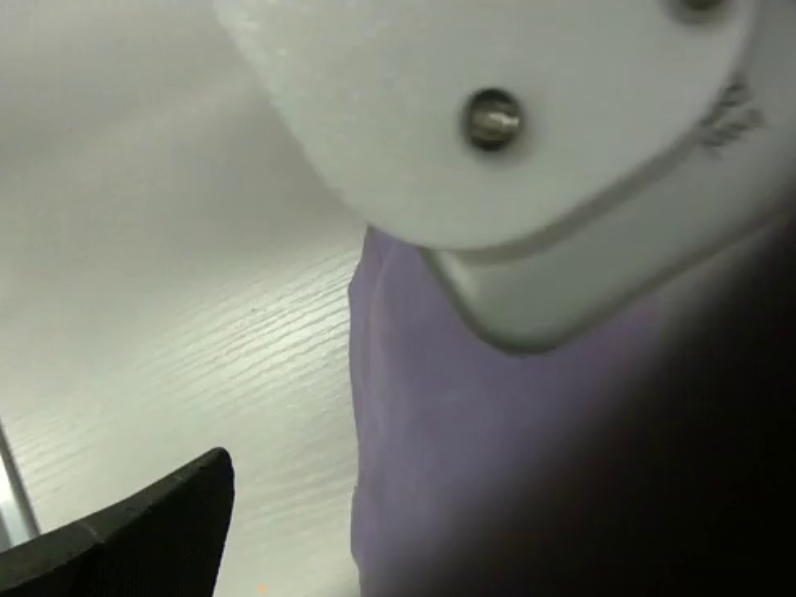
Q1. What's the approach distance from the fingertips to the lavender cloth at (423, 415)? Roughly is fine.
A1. 63mm

